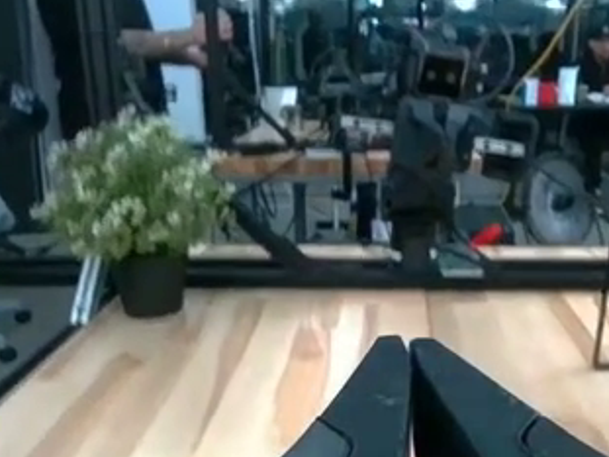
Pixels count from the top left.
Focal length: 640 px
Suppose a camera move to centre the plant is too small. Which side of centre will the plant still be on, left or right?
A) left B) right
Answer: A
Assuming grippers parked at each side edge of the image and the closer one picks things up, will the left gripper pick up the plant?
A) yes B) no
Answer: A
